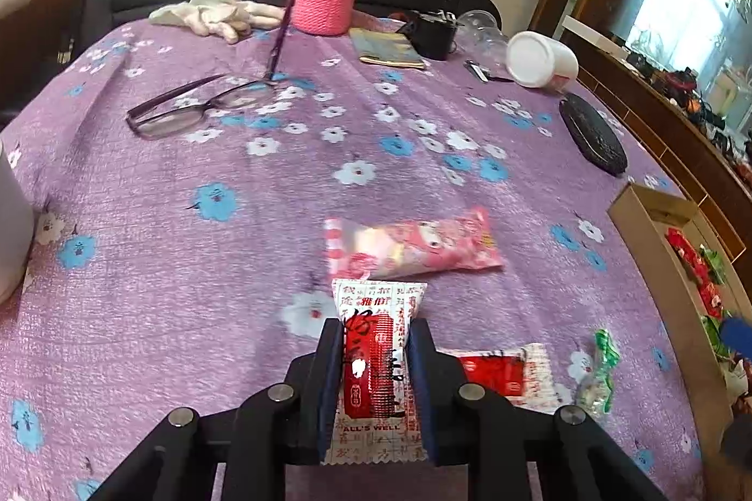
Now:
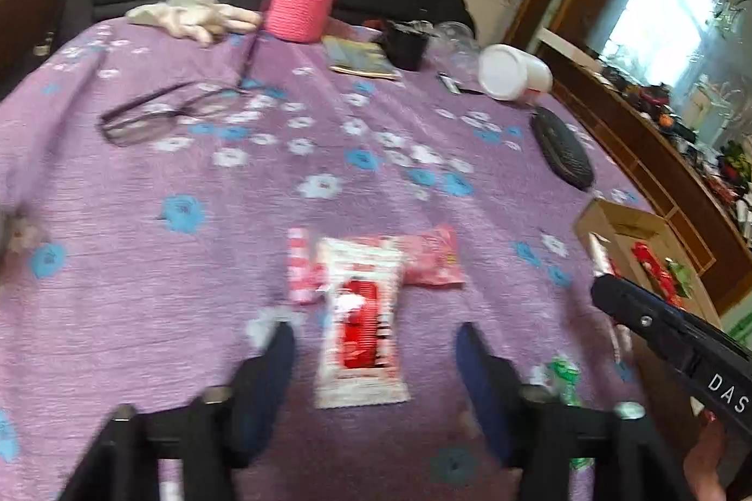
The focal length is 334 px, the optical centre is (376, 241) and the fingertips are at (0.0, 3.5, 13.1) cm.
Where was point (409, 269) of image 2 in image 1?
[447, 254]
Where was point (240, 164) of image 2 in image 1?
[273, 153]
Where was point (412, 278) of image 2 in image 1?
[450, 263]
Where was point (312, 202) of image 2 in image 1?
[347, 188]
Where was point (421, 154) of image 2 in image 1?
[455, 140]
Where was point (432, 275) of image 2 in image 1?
[470, 259]
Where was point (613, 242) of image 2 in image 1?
[647, 227]
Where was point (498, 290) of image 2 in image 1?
[536, 274]
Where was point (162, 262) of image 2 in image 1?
[195, 250]
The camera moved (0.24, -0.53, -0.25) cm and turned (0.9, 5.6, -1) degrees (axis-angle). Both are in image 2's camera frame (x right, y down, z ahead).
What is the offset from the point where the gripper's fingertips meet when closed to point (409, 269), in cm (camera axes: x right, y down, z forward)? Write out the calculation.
In image 1: (447, 254)
Lens distortion: small
Without the rotation = (447, 254) rotated by (-0.9, -5.6, 1) degrees = (413, 260)
Disparity in y = 260 − 269 = -9 px, too small to triangulate
Depth by eye ≈ 16.7 cm
Right of the camera = (x − centre x) × depth ÷ focal length = (409 − 376) × 16.7 ÷ 334 = 1.7 cm
Down from the camera = (y − centre y) × depth ÷ focal length = (269 − 241) × 16.7 ÷ 334 = 1.4 cm
Offset = (right, down, depth) − fingertips = (1.7, 1.4, 16.7) − (0.0, 3.5, 13.1) = (1.7, -2.1, 3.6) cm
Between the fingers? no
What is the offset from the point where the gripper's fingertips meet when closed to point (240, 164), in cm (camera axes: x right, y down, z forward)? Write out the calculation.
In image 1: (273, 153)
Lens distortion: too large to triangulate
Depth by eye ≈ 19.8 cm
Right of the camera ≈ -8.7 cm
Down from the camera ≈ -4.9 cm
Offset = (right, down, depth) − fingertips = (-8.7, -4.9, 19.8) − (0.0, 3.5, 13.1) = (-8.7, -8.4, 6.7) cm
Between the fingers? no
